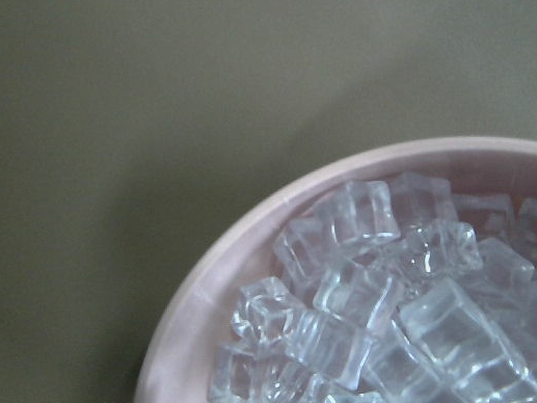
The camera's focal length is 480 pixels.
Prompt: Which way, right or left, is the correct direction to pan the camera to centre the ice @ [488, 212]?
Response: Right.

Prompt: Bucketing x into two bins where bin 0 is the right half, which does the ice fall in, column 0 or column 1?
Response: Column 0.

